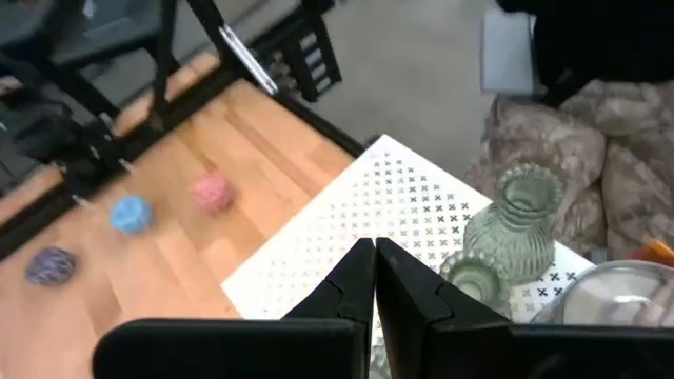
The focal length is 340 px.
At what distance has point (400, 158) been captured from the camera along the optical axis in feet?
1.206

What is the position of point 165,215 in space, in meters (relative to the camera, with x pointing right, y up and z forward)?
(-0.314, -0.040, 0.611)

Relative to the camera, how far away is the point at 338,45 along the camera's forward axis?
2173 mm

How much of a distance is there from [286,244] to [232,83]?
0.556 meters

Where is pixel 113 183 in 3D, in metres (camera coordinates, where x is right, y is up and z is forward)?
(-0.464, 0.020, 0.691)

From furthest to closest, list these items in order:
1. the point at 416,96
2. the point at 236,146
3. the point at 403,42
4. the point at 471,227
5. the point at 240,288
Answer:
1. the point at 403,42
2. the point at 416,96
3. the point at 236,146
4. the point at 240,288
5. the point at 471,227

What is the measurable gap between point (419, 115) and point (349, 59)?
65.4cm

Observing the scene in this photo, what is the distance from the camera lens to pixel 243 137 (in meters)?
0.669

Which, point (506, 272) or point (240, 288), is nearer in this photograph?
point (506, 272)

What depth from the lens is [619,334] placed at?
3.4 centimetres

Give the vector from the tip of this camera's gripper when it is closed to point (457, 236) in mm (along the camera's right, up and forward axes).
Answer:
(96, -20, 199)

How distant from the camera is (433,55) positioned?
1.927 metres

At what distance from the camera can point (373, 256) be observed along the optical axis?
90 millimetres

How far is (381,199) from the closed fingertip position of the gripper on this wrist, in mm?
240

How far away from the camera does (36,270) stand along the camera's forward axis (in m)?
0.562

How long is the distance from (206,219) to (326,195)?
310 mm

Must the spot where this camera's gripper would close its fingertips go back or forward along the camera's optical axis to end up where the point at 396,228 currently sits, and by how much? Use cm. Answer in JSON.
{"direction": "forward", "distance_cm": 21.7}

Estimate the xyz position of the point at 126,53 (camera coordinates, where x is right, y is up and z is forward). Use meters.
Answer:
(-0.571, 0.375, 0.903)

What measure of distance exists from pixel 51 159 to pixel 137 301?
304mm

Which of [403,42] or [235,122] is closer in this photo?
[235,122]

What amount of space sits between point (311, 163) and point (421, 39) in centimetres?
175.3

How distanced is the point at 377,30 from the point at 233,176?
1903 millimetres

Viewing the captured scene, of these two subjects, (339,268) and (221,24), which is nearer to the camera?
(339,268)

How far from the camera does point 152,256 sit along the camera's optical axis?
0.571 metres

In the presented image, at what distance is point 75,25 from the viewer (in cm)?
96.6

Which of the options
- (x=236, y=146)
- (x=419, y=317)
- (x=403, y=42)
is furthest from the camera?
(x=403, y=42)

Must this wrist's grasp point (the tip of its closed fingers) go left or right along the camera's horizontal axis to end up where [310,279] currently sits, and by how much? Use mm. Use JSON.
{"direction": "left", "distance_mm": 38}
